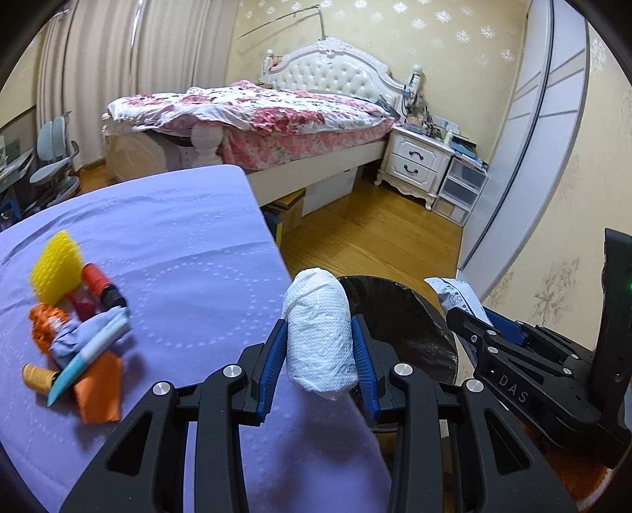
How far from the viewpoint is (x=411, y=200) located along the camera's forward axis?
1877mm

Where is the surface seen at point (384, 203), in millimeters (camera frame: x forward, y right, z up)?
(1722, 500, 462)

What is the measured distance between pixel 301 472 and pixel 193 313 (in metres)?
0.138

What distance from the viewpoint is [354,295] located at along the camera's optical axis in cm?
41.4

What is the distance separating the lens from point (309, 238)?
124.3 centimetres

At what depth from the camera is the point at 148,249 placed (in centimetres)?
21.1

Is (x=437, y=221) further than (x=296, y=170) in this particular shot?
Yes

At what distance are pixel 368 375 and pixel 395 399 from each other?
0.014 metres

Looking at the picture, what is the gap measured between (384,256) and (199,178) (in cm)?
106.8

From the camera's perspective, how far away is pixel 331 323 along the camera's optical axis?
10.4cm

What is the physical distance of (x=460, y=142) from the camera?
61.35 inches

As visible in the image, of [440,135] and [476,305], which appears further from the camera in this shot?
[440,135]

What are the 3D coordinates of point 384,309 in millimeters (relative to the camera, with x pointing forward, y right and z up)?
(420, 120, -79)

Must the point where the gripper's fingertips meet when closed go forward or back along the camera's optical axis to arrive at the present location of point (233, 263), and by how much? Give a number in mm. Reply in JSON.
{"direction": "forward", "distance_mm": 86}

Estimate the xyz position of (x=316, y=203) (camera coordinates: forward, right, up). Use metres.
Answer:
(1.392, -0.007, 0.366)

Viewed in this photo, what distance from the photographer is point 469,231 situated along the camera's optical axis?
4.707ft

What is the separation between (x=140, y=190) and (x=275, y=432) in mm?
380

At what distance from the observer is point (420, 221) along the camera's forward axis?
1.635 m

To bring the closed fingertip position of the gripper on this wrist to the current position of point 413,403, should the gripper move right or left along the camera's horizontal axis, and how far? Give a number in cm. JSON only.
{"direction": "right", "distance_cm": 2.8}

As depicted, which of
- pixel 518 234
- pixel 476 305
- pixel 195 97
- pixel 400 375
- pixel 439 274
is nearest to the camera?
pixel 400 375

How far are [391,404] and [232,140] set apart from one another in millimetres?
736

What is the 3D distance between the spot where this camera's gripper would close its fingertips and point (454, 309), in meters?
0.107

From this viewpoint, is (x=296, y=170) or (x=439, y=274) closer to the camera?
(x=296, y=170)

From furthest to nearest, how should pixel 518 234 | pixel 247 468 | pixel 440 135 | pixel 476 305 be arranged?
pixel 440 135
pixel 518 234
pixel 476 305
pixel 247 468

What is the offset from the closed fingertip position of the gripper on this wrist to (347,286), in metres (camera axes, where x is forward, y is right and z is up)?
(0.279, 0.050, 0.000)

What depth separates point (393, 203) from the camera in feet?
5.782
